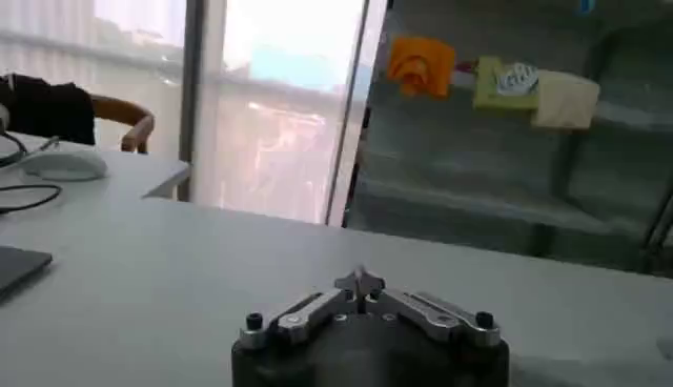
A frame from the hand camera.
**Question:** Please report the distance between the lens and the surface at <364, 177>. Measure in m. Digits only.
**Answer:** 1.10

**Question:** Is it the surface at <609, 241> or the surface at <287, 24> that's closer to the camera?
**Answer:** surface at <609, 241>

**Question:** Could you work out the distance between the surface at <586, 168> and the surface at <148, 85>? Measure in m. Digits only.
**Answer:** 1.88

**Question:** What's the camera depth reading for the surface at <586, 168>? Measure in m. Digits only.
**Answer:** 1.35

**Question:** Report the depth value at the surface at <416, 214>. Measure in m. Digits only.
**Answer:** 1.48

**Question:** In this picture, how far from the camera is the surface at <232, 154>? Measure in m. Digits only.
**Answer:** 1.64

